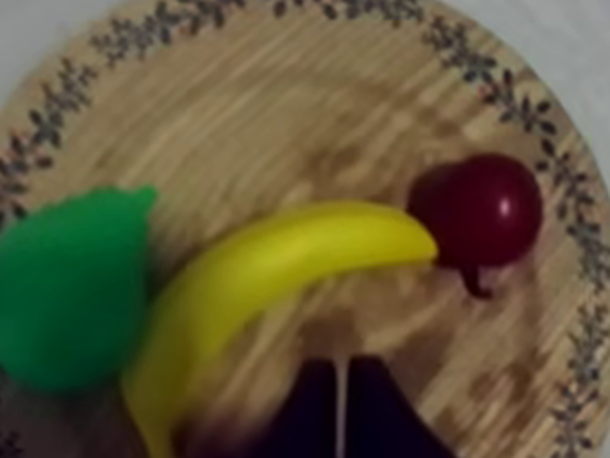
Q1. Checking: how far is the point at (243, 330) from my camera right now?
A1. Depth: 314 mm.

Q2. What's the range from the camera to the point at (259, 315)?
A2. About 315 mm.

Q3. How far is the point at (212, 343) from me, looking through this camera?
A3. Somewhere near 283 mm.

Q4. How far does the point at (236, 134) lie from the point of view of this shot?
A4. Looks like 322 mm.

